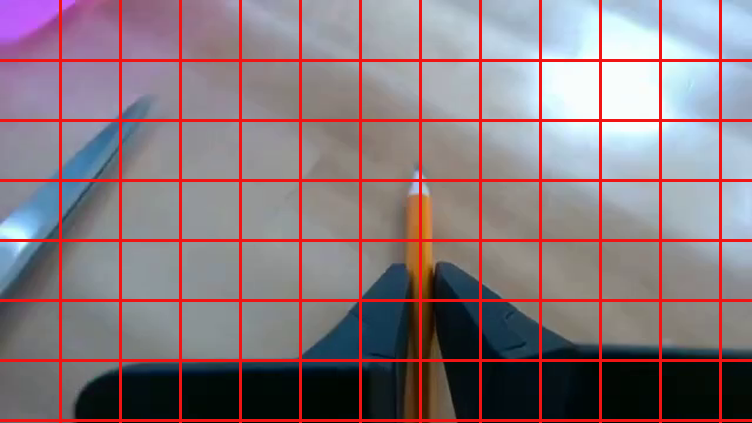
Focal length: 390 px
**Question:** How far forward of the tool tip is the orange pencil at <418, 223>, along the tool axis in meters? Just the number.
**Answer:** 0.022

